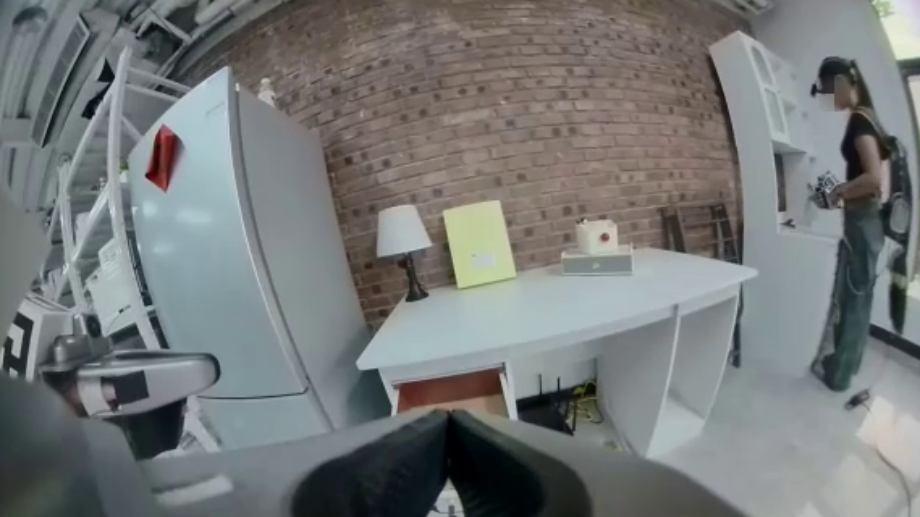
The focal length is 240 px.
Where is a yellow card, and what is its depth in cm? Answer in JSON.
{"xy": [477, 244], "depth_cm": 96.2}
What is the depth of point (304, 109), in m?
0.89
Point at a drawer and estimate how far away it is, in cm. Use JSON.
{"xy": [453, 395], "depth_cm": 66.7}
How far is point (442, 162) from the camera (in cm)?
96.5
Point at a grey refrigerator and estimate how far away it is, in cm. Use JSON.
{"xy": [241, 265], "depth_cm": 45.2}
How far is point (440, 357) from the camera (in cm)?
51.2
